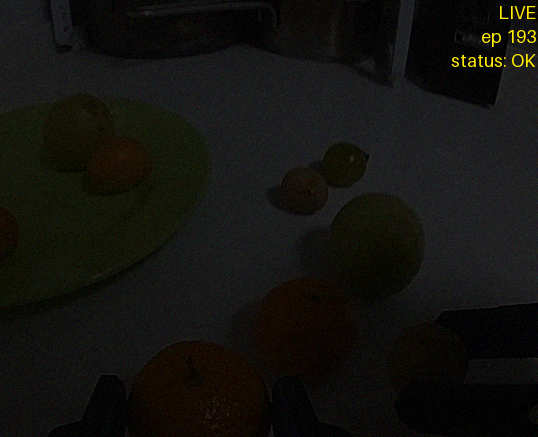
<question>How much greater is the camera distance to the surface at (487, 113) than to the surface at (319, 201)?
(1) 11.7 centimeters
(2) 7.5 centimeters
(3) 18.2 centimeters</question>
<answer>(3)</answer>
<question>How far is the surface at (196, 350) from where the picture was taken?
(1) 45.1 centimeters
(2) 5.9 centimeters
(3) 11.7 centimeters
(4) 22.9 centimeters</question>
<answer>(3)</answer>
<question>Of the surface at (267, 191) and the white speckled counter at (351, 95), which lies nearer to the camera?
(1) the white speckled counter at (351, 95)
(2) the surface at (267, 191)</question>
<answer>(2)</answer>
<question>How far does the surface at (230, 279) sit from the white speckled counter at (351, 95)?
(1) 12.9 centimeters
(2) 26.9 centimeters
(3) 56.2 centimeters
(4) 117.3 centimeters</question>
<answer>(2)</answer>
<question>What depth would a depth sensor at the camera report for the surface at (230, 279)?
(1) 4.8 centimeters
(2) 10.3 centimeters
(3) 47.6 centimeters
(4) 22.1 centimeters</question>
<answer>(4)</answer>
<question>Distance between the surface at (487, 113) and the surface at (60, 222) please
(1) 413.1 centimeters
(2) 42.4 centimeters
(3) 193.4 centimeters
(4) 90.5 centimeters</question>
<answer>(2)</answer>
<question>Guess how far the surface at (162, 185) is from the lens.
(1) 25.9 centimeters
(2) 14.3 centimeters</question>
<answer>(1)</answer>
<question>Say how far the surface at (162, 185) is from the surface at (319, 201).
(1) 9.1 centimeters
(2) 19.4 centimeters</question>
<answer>(1)</answer>
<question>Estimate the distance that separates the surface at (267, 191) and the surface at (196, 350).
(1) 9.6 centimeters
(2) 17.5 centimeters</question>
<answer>(2)</answer>
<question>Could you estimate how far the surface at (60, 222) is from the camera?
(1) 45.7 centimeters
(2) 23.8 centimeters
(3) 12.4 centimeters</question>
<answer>(2)</answer>
